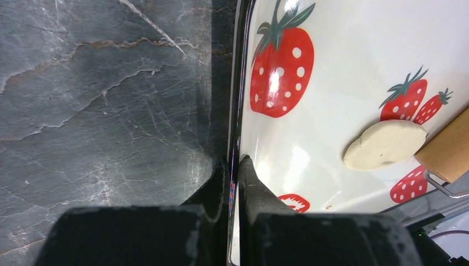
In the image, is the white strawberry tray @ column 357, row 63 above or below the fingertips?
above
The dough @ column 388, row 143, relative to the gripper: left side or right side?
right
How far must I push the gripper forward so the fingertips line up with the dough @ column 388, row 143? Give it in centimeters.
~4.5 centimeters
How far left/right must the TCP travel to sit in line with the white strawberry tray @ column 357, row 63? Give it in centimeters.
right 7.7 centimeters
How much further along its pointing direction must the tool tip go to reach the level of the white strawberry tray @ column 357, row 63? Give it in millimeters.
~49 millimeters
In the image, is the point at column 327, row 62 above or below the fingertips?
above
